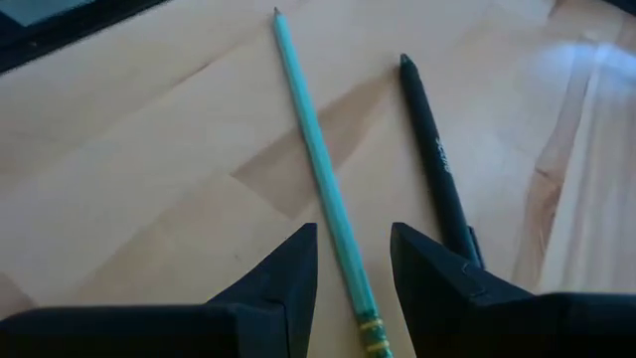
How far ahead of the fingertips, along the gripper's axis, is the thin green pencil at column 320, row 173 in cm?
Still 2.2 centimeters.
How far should you strafe to line up with the thin green pencil at column 320, row 173 in cm?
Something like 1.2 centimeters to the left.
Whether the black pen at column 434, row 160 is to the gripper's right.
yes
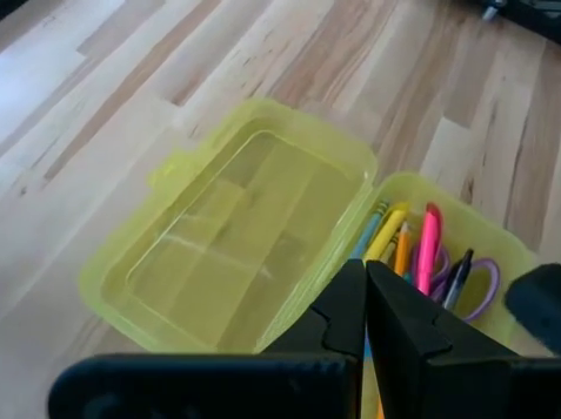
How far ahead of the fingertips, along the gripper's axis, is the scissors at column 486, row 283 in cm?
Still 19.4 centimeters.
How far should you strafe to line up with the scissors at column 486, row 283 in cm?
Something like 12.1 centimeters to the right.
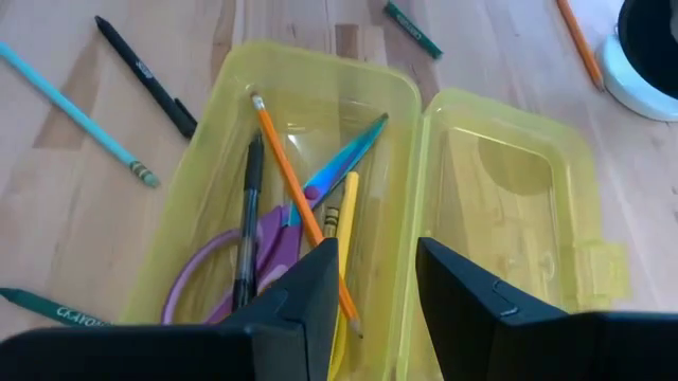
How far ahead of the fingertips, along the gripper's axis, is the orange pencil at column 302, row 206 in cm?
Still 11.1 centimeters.
How far should you strafe to line up with the orange pencil at column 302, row 206 in cm?
Something like 3.9 centimeters to the left.
